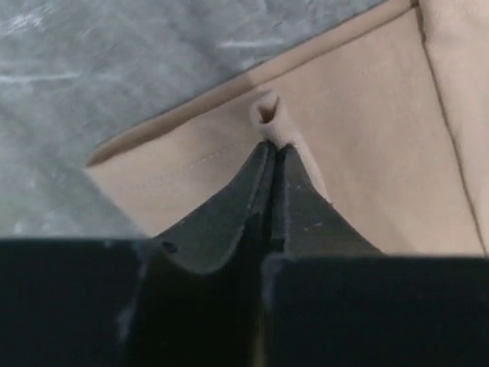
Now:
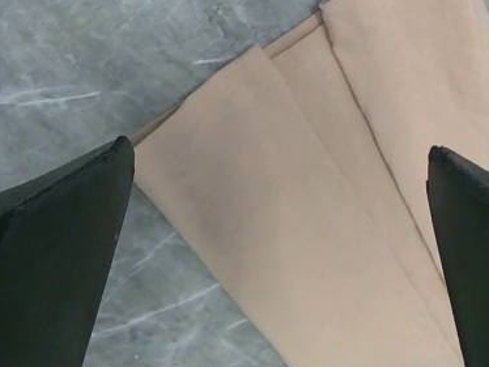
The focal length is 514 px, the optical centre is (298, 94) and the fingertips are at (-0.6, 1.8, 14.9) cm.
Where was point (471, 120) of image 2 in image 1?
out of view
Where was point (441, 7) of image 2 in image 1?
out of view
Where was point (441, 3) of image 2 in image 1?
out of view
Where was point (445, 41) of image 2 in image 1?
out of view
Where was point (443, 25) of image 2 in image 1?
out of view
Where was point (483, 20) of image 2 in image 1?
out of view
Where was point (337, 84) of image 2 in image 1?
[424, 91]
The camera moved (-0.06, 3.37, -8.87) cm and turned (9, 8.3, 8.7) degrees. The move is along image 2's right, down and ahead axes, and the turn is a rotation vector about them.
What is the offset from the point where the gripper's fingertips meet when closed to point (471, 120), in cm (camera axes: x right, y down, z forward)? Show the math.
Match in image 1: out of view, so can't triangulate
Depth ≈ 35.8 cm
Right of the camera = (x − centre x) × depth ÷ focal length = (471 − 298) × 35.8 ÷ 514 = 12.0 cm
Down from the camera = (y − centre y) × depth ÷ focal length = (120 − 94) × 35.8 ÷ 514 = 1.8 cm
From the fingertips = (right, down, depth) − fingertips = (12.0, 1.8, 35.8) − (-0.6, 1.8, 14.9) = (12.6, 0.0, 20.9) cm
Is that point where the fingertips would close? no
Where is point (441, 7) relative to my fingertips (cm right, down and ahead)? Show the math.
Match in image 1: out of view, so can't triangulate
Depth ≈ 31.1 cm
Right of the camera = (x − centre x) × depth ÷ focal length = (441 − 298) × 31.1 ÷ 514 = 8.7 cm
Down from the camera = (y − centre y) × depth ÷ focal length = (7 − 94) × 31.1 ÷ 514 = -5.3 cm
From the fingertips = (right, down, depth) − fingertips = (8.7, -5.3, 31.1) − (-0.6, 1.8, 14.9) = (9.3, -7.1, 16.2) cm
Is that point where the fingertips would close? no
